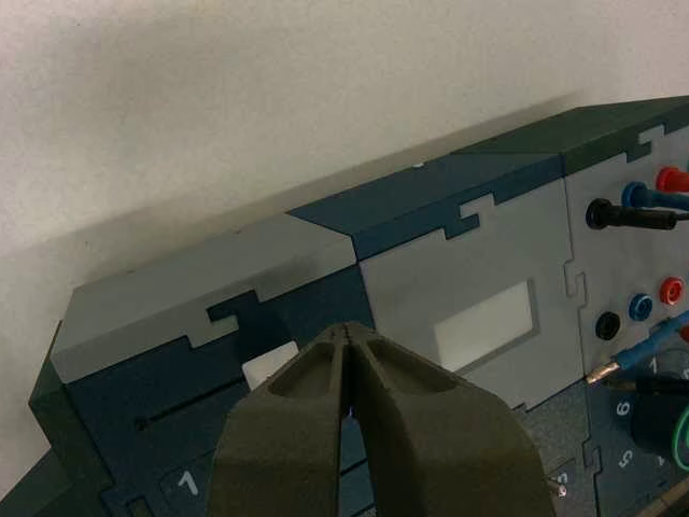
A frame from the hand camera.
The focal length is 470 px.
Q: how far away is the spot at pixel (674, 179) from the camera in this shot
Answer in a sentence.
A: It's roughly 22.1 centimetres from the lens.
Q: What is the true 3D distance from the spot at pixel (388, 234) to the spot at pixel (493, 497)? Tell me briefly.
A: Around 10.6 centimetres.
Q: Not the pixel distance, the real one: how far is the spot at pixel (313, 201) from the spot at pixel (463, 306)? Answer in a sentence.
A: My estimate is 9.0 centimetres.
Q: Guess how far the spot at pixel (463, 306) is from the lens. Answer in a sentence.
A: I'd estimate 18.9 centimetres.
Q: need distance the spot at pixel (395, 355) to the spot at pixel (151, 336)
Tell me briefly.
A: Approximately 7.6 centimetres.
Q: Say which is nearer to the lens: the spot at pixel (395, 355) or the spot at pixel (388, 234). Answer in a sentence.
A: The spot at pixel (395, 355) is closer.
Q: Is the spot at pixel (313, 201) farther from the camera than the spot at pixel (151, 336), or is it the other way around? Answer in a sentence.
A: The spot at pixel (313, 201) is the farther one.
Q: distance from camera to the spot at pixel (493, 497)? Tell me briefly.
A: Maybe 7.0 centimetres.
